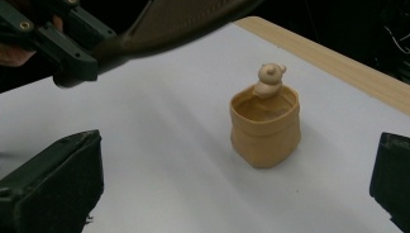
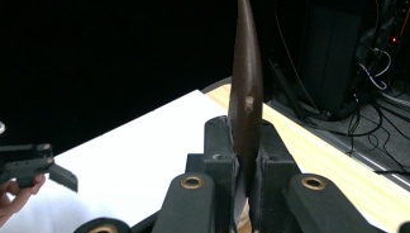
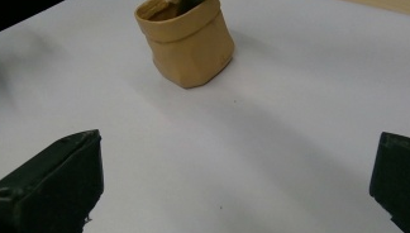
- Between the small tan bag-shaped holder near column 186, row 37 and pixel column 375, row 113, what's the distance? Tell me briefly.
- Roughly 0.166 metres in a straight line.
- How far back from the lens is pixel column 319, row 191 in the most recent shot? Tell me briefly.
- Close to 0.184 metres.
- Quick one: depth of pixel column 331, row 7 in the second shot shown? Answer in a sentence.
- Pixel column 331, row 7 in the second shot shown sits about 1.225 metres away.
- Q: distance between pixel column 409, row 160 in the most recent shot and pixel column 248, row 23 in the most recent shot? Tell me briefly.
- 0.294 metres
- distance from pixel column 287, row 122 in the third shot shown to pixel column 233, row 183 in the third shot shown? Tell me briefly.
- Looks like 0.070 metres.
